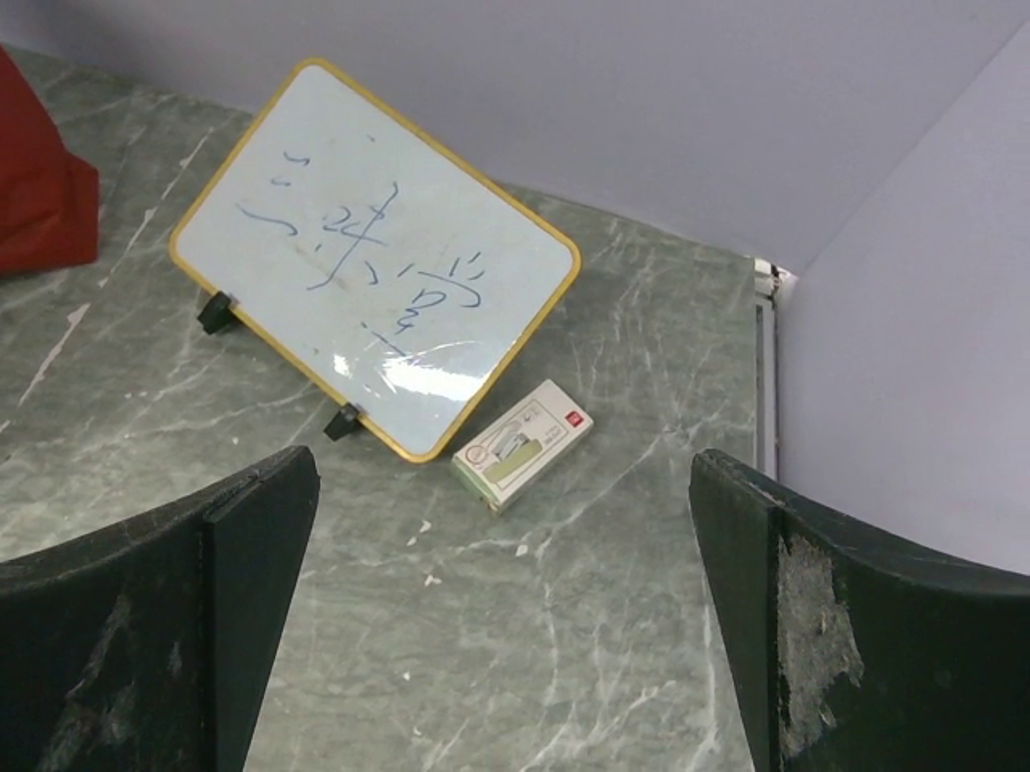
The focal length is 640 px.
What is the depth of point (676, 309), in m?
0.653
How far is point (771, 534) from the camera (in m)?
0.104
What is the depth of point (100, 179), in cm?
59.4
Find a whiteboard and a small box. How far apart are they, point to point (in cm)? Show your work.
Whiteboard: at (374, 259), depth ≈ 50.7 cm
Small box: at (523, 446), depth ≈ 50.3 cm
Offset across the image ≈ 19.1 cm
Depth offset = 50.7 − 50.3 = 0.4 cm
Distance = √(offset across the image² + depth offset²) = √(19.1² + 0.4²) = 19.1 cm
